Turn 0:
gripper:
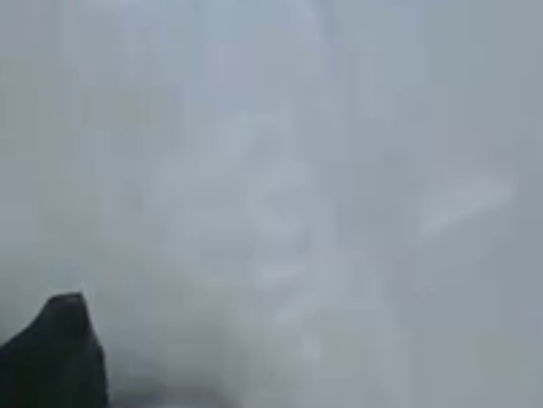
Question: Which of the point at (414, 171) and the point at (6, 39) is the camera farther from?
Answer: The point at (414, 171) lies farther out.

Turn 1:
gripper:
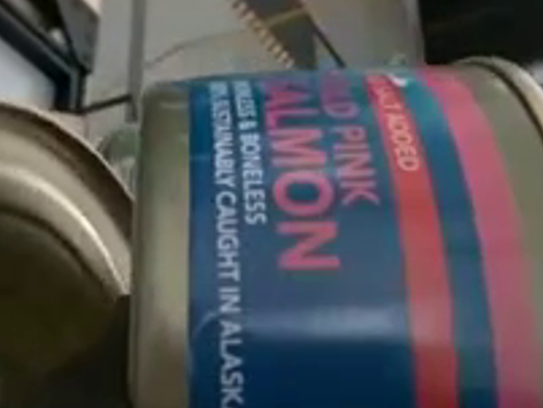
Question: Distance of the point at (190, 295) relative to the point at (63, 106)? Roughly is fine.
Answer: I get 62 centimetres.

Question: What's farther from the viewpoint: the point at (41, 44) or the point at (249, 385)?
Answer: The point at (41, 44), by depth.

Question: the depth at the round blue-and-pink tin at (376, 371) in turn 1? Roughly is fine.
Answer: Depth: 8 centimetres.

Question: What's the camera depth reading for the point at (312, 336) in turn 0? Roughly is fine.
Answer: Maybe 32 centimetres.

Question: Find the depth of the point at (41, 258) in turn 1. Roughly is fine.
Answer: Roughly 12 centimetres from the viewpoint.

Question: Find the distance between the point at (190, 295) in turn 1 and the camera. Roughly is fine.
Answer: Roughly 8 centimetres.

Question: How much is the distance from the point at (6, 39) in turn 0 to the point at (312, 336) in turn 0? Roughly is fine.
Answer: approx 15 centimetres

